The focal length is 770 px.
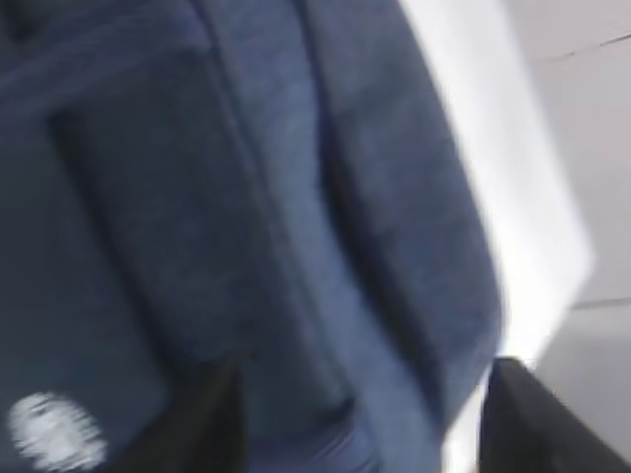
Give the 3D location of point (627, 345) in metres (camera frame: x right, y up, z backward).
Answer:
(0.383, -0.134, -0.940)

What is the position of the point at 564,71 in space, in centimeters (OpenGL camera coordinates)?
(26.1, 17.4, -79.5)

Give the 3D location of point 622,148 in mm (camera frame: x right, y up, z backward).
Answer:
(328, 95, -811)

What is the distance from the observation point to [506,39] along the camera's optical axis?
82.3cm

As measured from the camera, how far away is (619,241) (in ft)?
2.863

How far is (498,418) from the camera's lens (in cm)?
10.7

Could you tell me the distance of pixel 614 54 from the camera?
2.498 ft

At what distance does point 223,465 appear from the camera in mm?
102

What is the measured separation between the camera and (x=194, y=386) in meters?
0.107

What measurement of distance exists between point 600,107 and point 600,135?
33mm

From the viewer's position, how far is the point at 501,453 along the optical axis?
4.19 inches

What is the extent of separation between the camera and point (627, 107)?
30.89 inches

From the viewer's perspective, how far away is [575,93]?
0.803 meters
